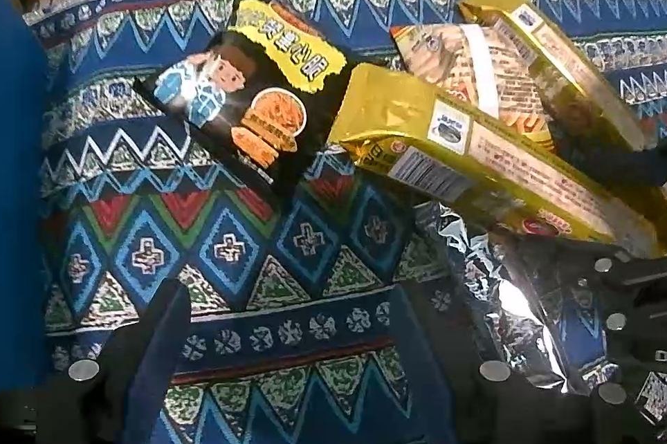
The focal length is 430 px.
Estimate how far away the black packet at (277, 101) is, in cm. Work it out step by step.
Actual size: about 7.2 cm
Opposite edges: (209, 43), (326, 144)
Size in the image = sqrt((326 - 209)^2 + (144 - 43)^2) = 155 px
Depth = focal length * actual size / size in the image = 430 * 7.2 / 155 = 20.0 cm
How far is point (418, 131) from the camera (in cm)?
15.0
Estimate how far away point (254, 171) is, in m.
0.185
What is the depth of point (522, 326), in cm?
15.6
